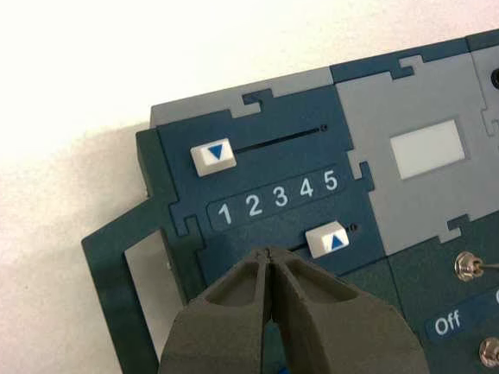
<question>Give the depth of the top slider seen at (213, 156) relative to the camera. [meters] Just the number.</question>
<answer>0.170</answer>
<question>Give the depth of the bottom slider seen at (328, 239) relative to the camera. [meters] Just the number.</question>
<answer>0.183</answer>
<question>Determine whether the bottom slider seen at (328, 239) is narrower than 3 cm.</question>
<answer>yes</answer>
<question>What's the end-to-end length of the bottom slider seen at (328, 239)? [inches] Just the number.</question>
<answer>0.8</answer>
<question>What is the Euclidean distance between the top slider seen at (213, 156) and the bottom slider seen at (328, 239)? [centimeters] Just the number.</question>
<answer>6.9</answer>
